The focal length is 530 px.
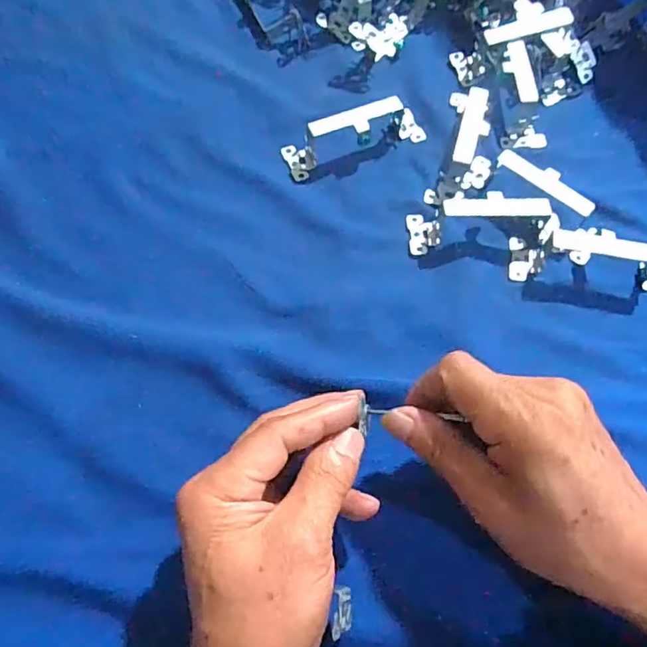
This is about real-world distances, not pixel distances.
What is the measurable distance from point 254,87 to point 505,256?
236 mm

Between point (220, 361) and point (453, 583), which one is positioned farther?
point (220, 361)

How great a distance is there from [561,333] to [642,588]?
0.535ft

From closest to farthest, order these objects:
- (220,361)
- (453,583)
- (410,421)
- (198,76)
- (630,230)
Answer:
1. (410,421)
2. (453,583)
3. (220,361)
4. (630,230)
5. (198,76)

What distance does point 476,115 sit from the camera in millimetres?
379

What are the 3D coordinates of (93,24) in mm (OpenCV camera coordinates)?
(-195, -253, 453)

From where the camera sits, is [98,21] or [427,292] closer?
[427,292]

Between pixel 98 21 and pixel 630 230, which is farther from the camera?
pixel 98 21

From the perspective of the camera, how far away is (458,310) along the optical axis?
34.3 centimetres

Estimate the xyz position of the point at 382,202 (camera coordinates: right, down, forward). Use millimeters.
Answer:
(42, -86, 380)

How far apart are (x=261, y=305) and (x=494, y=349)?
14.9 cm

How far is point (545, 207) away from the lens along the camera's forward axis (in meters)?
0.34

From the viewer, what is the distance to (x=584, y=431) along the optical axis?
8.77 inches

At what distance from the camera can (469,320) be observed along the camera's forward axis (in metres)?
0.34

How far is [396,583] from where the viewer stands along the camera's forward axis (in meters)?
0.28

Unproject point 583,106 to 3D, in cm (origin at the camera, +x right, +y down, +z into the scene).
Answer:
(20.4, -17.0, 41.8)

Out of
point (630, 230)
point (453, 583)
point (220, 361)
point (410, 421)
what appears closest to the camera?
point (410, 421)

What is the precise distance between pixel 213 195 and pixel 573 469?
0.29 metres

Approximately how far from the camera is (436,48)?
0.44 meters

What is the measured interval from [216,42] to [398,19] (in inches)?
6.10

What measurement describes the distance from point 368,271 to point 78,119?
0.832 feet

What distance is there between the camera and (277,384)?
31.9 cm

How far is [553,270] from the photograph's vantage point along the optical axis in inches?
14.06
